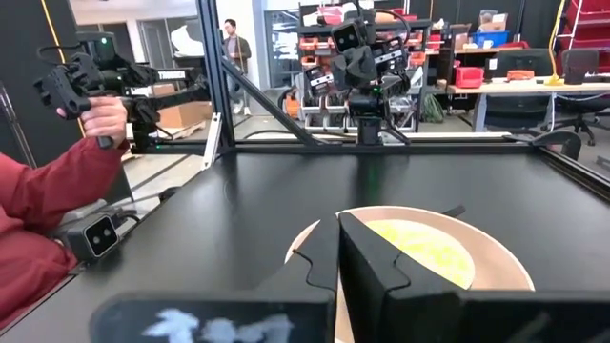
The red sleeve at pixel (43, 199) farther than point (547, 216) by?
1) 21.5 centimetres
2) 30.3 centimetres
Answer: 1) 21.5 centimetres
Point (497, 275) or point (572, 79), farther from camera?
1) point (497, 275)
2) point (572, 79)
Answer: 2) point (572, 79)
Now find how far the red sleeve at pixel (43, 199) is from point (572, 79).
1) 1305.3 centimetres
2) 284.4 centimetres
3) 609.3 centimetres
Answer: 2) 284.4 centimetres
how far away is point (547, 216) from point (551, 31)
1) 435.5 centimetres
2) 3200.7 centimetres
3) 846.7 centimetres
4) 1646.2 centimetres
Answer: 1) 435.5 centimetres
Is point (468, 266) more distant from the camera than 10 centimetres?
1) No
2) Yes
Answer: 2) Yes
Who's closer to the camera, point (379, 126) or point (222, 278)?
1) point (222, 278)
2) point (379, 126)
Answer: 1) point (222, 278)
